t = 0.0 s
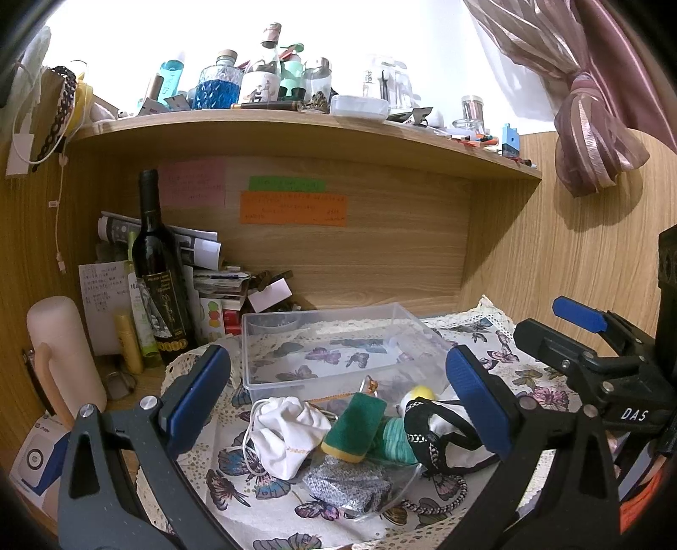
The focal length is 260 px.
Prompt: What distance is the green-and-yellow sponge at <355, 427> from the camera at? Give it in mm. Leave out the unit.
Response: 197

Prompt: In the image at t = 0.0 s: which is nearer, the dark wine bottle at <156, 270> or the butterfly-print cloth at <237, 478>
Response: butterfly-print cloth

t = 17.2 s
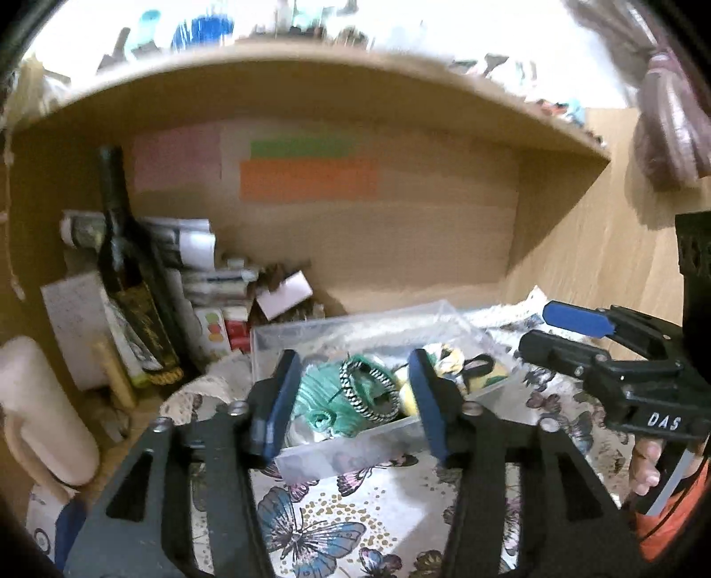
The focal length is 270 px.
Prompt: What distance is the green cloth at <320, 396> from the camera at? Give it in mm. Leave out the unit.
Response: 193

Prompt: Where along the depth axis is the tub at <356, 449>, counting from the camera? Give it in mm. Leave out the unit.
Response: 185

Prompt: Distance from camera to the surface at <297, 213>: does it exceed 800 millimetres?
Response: No

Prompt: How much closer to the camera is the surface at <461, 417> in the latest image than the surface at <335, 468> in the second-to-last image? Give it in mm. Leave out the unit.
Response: 105

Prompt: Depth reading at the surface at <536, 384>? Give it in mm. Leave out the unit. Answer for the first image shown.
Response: 301

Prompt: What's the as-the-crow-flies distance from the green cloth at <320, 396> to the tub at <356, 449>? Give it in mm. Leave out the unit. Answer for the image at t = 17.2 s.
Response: 52

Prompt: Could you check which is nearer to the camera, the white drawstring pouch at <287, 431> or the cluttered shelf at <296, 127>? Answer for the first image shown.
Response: white drawstring pouch

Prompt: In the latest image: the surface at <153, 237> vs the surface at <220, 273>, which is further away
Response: surface at <220, 273>

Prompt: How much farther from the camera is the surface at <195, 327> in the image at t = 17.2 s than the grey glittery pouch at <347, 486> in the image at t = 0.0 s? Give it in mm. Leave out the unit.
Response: 121

